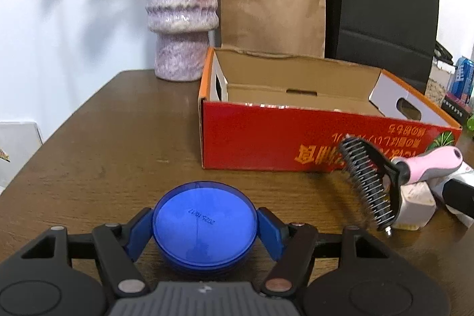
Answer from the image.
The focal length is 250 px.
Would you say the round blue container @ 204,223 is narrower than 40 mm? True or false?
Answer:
false
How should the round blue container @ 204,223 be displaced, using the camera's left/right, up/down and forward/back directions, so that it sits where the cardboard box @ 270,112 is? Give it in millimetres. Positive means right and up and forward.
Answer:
+52, +73, +54
